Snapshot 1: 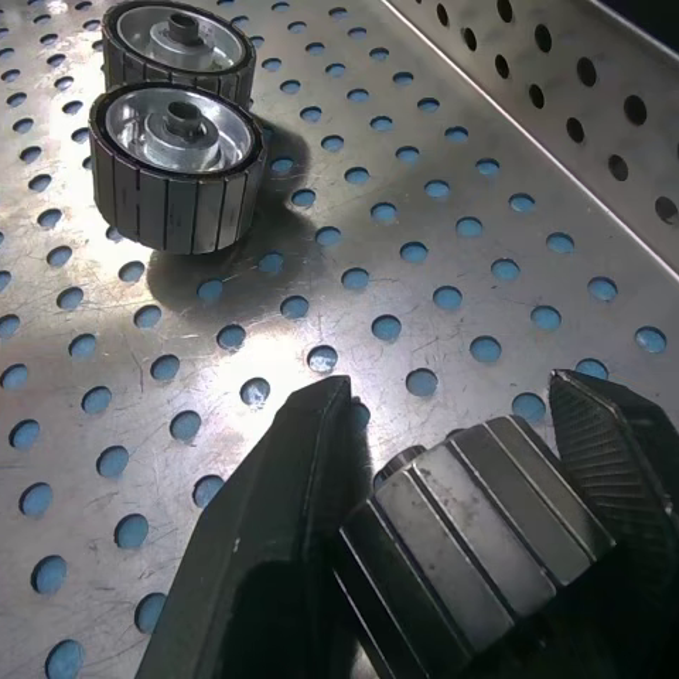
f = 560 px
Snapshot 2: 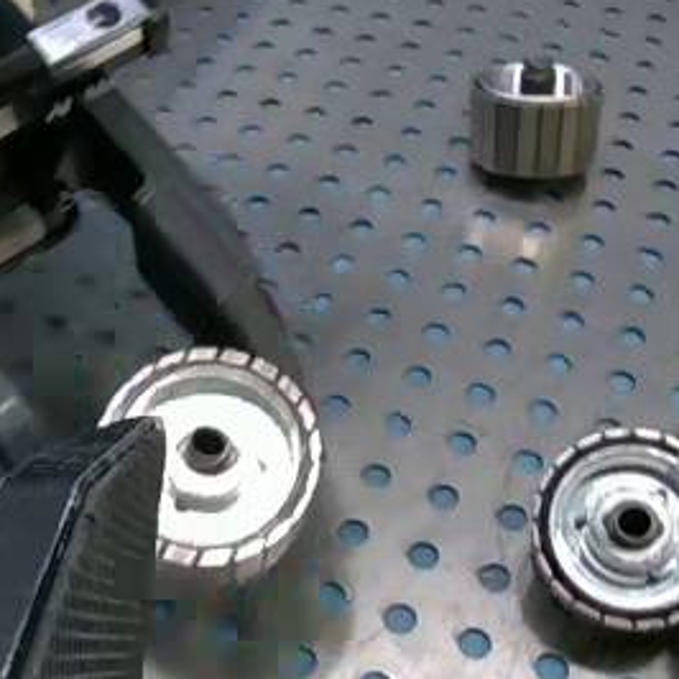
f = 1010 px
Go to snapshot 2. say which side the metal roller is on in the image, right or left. right
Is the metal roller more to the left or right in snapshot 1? left
